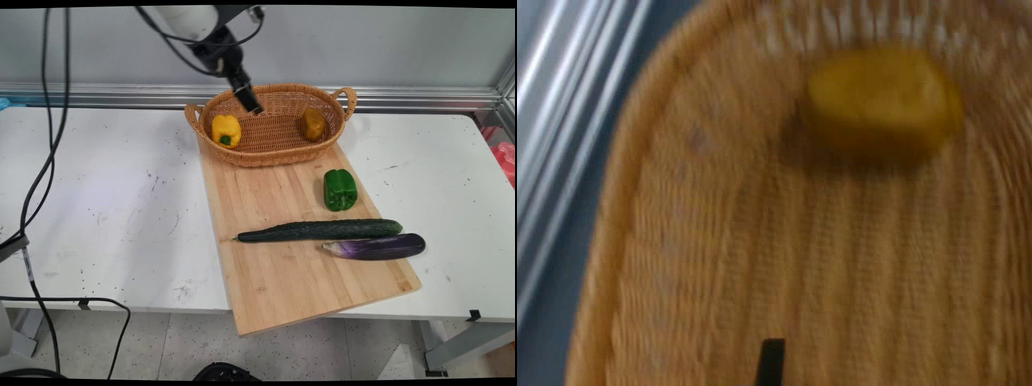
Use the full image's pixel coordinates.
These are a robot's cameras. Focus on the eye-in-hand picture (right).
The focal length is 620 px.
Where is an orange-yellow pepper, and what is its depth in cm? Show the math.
Location: (881, 100)
Endpoints: (811, 103), (961, 103)
Span in pixels = 961 − 811 = 150 px
Physical span ≈ 8.7 cm
Distance from the camera = focal length × physical span ÷ span in pixels = 620 × 8.7 ÷ 150 = 36.0 cm
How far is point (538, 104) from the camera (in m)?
0.43
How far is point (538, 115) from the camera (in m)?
0.43
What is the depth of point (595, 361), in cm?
34.6
